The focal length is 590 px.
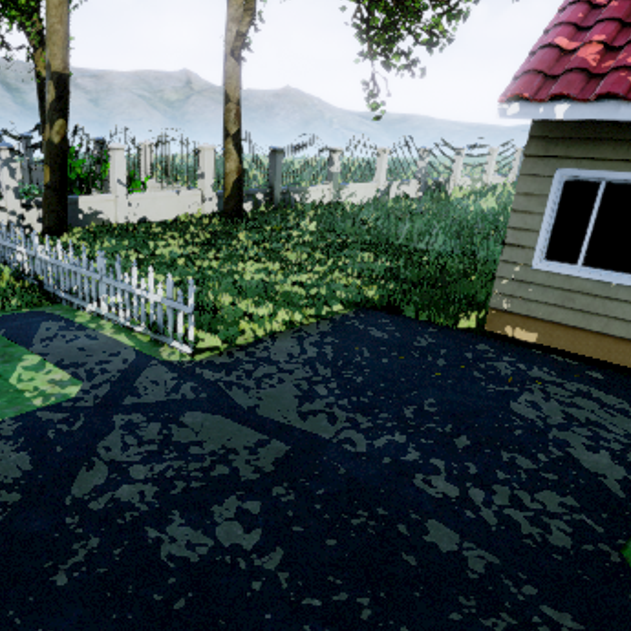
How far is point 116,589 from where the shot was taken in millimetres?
3807

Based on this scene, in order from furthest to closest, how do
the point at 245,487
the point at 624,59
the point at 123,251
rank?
the point at 123,251 > the point at 624,59 > the point at 245,487

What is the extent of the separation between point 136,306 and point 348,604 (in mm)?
6229

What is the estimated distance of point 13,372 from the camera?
725 cm

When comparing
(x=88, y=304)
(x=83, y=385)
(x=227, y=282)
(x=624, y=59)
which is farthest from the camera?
(x=227, y=282)

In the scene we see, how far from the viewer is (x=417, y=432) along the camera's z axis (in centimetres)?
652

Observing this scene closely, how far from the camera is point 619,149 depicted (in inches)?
349

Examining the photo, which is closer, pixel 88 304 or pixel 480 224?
pixel 88 304

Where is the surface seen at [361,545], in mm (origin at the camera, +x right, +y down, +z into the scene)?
(358, 1854, 4556)

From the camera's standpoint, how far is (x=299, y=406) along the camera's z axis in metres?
6.93

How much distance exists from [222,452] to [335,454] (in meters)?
1.16

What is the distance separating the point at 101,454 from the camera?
5.50m

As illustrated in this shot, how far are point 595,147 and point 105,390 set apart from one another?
286 inches

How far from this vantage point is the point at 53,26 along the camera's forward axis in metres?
13.9

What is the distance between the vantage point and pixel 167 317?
9151 mm

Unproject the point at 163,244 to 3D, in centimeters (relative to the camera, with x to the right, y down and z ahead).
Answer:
(-394, -175, 1502)

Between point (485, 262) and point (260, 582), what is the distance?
39.4 ft

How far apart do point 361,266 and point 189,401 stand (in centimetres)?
701

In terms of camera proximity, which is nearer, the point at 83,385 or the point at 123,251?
the point at 83,385

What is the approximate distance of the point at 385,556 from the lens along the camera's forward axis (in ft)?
14.6

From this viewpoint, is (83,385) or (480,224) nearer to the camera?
(83,385)

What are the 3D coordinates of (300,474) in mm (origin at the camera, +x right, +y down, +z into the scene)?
(-153, 1543, 5498)

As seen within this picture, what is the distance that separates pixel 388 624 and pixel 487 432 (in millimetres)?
3213
